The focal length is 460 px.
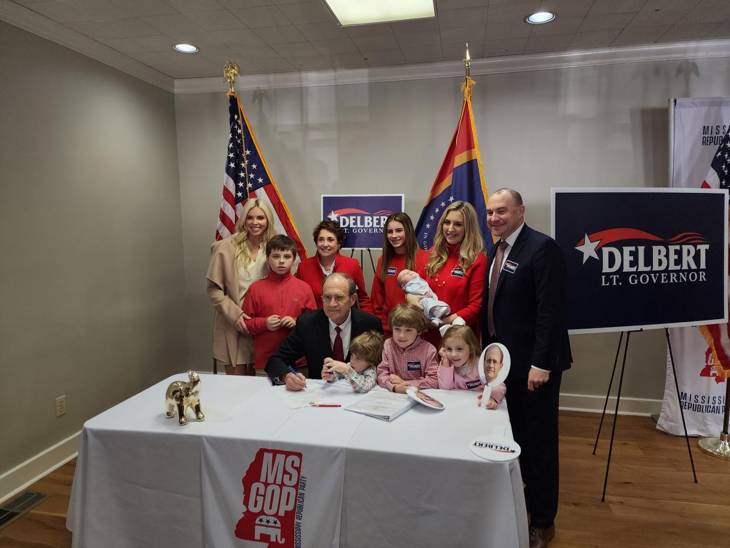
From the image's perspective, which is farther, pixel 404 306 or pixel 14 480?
pixel 14 480

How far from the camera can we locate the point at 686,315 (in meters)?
2.71

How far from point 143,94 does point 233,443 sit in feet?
11.1

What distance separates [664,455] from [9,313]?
4230 millimetres

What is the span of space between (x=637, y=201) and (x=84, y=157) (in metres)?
3.61

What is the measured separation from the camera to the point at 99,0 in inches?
105

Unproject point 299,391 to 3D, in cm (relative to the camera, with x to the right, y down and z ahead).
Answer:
(-30, 54, 211)

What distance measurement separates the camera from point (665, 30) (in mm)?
3186

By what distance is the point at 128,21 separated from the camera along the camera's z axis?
2957mm

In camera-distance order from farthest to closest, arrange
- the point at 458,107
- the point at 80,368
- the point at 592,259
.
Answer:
the point at 458,107 → the point at 80,368 → the point at 592,259

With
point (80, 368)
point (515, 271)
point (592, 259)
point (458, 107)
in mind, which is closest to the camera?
point (515, 271)

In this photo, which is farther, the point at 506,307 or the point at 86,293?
the point at 86,293

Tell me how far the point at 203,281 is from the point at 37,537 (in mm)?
2454

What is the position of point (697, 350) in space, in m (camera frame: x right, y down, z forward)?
(2.44, 0.56, 3.39)

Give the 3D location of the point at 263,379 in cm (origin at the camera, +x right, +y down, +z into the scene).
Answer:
(-51, 53, 234)

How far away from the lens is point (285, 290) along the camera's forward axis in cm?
292

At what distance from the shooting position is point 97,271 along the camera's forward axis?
3.42 metres

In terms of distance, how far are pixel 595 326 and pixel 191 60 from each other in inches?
139

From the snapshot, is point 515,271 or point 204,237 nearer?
point 515,271

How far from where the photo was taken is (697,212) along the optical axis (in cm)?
268

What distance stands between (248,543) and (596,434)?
2.74m

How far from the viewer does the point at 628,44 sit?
3445mm

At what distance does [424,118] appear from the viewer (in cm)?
394
